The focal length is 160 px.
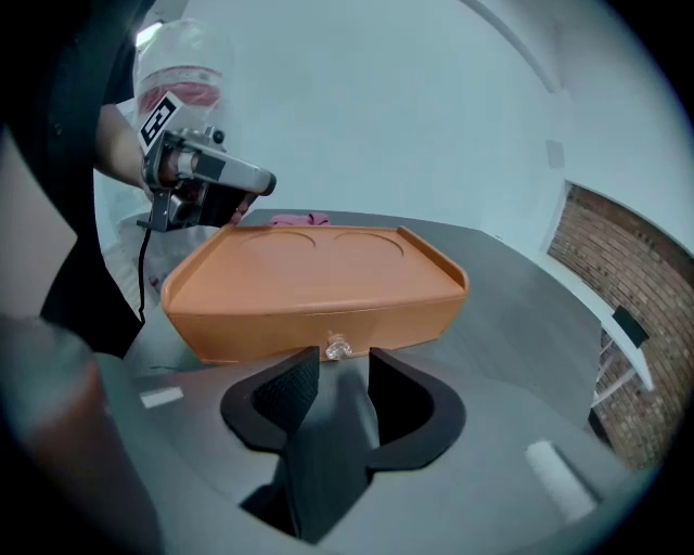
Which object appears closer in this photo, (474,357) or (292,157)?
(474,357)

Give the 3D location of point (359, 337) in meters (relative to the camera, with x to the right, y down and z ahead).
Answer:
(0.010, 0.053, 0.126)

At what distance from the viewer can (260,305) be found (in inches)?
3.71

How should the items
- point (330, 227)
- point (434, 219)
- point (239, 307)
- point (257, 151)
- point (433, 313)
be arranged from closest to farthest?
point (239, 307)
point (433, 313)
point (330, 227)
point (257, 151)
point (434, 219)

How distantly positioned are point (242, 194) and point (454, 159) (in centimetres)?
82.8

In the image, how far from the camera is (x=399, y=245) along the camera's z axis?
7.64 inches

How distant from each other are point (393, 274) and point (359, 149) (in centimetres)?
57.6

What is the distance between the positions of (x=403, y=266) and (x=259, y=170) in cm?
17.1

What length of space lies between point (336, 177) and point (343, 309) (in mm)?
582

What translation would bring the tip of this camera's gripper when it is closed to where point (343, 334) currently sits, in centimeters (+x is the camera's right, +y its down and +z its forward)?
(0.4, -0.4, 1.5)

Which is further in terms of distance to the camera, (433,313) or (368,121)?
(368,121)

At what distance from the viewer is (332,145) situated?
48.9 centimetres

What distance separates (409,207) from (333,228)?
0.582m

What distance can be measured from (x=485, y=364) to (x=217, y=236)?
0.323m

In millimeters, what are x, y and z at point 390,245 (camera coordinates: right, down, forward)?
(53, -30, 191)

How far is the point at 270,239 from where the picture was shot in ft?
0.561

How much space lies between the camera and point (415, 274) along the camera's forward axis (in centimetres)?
14.4

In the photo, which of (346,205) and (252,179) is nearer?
(252,179)

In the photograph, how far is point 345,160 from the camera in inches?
20.72

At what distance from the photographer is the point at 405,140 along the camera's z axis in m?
0.509

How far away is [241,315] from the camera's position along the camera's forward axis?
0.293ft

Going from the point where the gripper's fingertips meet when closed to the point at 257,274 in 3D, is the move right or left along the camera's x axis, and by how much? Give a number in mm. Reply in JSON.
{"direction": "left", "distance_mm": 62}

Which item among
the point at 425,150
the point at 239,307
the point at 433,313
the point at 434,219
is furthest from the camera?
the point at 434,219

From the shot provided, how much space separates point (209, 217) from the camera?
171mm

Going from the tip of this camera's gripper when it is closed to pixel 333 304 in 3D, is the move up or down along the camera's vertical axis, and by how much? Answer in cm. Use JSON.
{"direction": "up", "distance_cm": 3.2}

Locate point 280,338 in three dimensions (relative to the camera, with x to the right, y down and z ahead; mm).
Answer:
(-47, 48, 106)

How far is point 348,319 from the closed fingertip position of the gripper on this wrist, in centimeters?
2.2
